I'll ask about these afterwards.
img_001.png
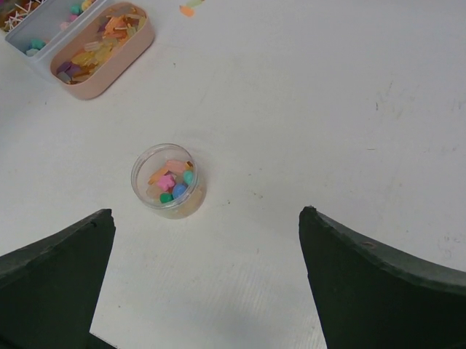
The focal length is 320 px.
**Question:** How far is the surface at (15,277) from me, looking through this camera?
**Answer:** 6.9 centimetres.

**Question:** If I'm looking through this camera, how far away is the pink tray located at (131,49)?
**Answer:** 51.3 centimetres.

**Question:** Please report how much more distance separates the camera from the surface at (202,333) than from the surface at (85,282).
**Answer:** 24.1 centimetres.

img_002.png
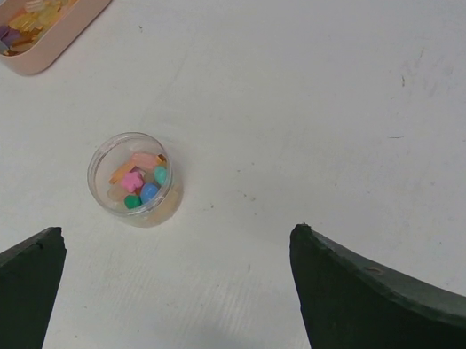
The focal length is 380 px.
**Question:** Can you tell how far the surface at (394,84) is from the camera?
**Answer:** 43.7 centimetres.

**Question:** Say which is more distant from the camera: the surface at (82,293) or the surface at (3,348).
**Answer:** The surface at (82,293).

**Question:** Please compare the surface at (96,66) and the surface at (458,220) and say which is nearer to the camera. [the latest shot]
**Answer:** The surface at (458,220).

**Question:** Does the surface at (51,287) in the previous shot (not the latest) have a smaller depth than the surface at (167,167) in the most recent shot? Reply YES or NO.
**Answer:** YES.

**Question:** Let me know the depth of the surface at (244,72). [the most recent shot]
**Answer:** 45.8 centimetres.

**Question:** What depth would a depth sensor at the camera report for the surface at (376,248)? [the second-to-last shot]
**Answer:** 9.7 centimetres.

